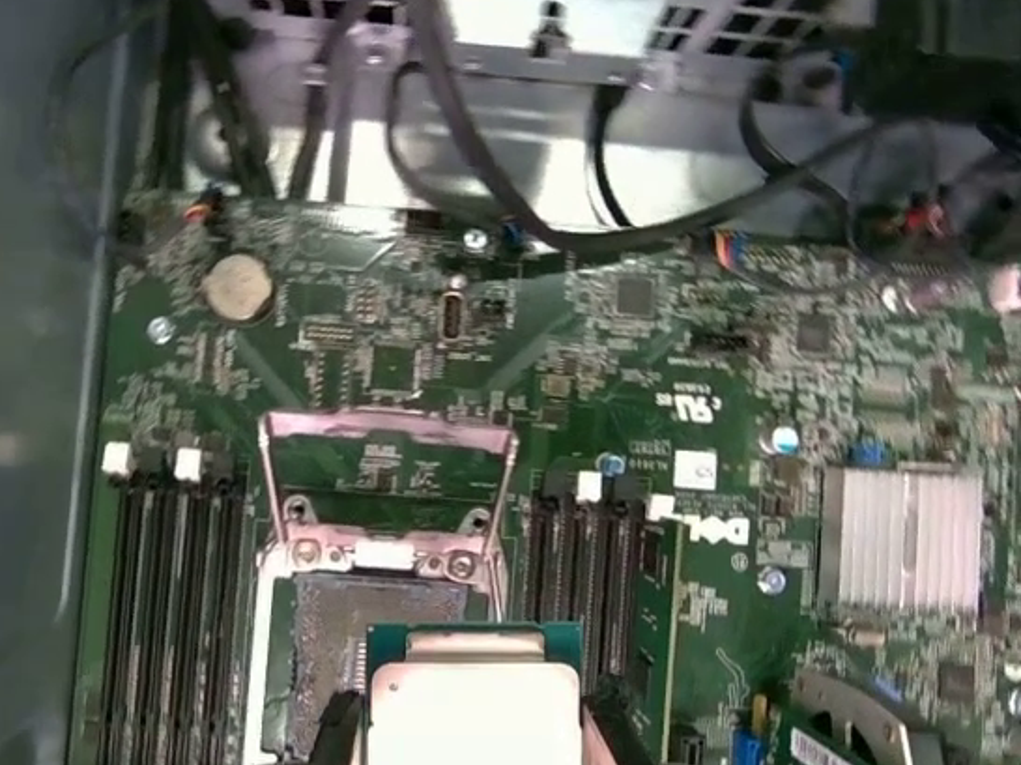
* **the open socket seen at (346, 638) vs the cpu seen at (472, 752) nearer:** cpu
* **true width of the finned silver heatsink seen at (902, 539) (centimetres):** 4.7
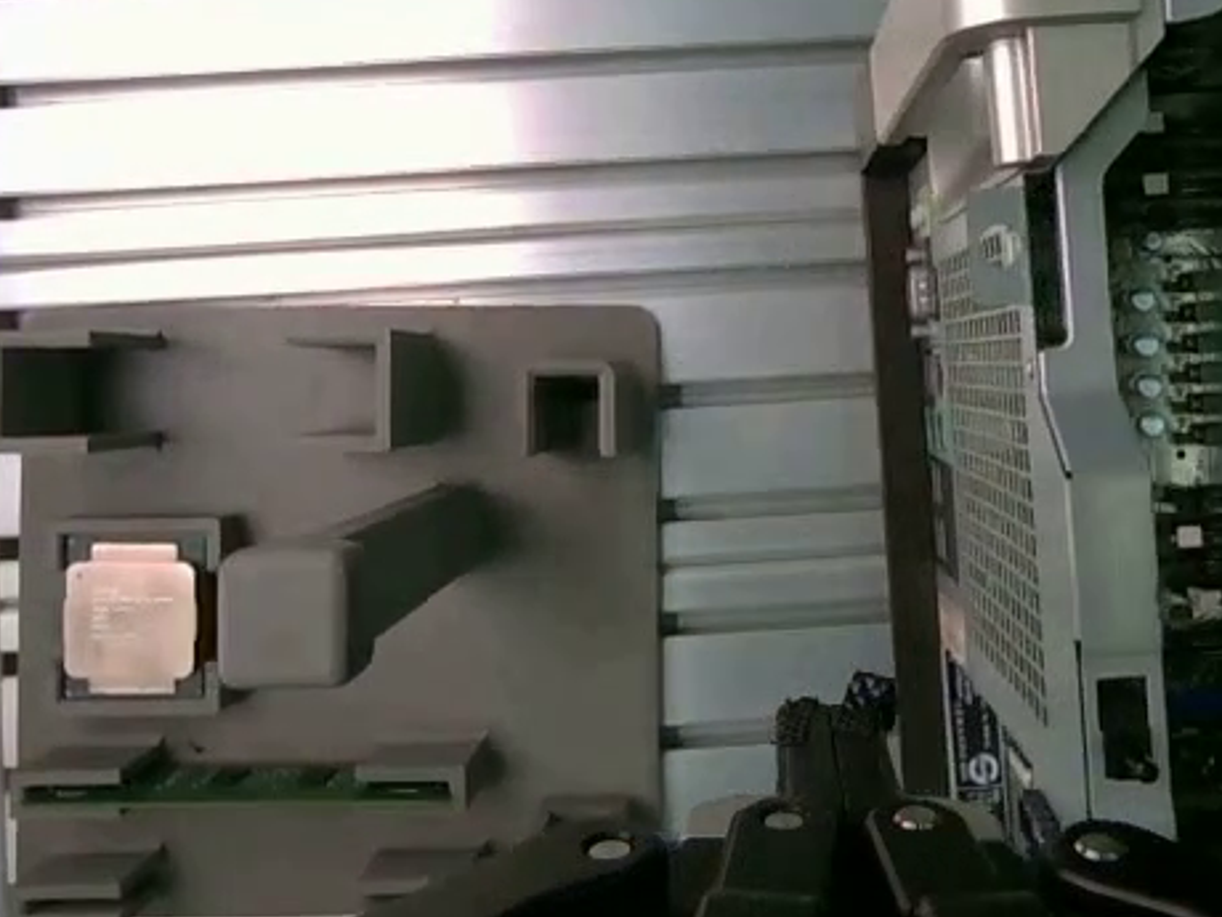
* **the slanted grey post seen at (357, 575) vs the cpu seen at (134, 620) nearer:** slanted grey post
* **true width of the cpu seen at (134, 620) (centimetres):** 4.4
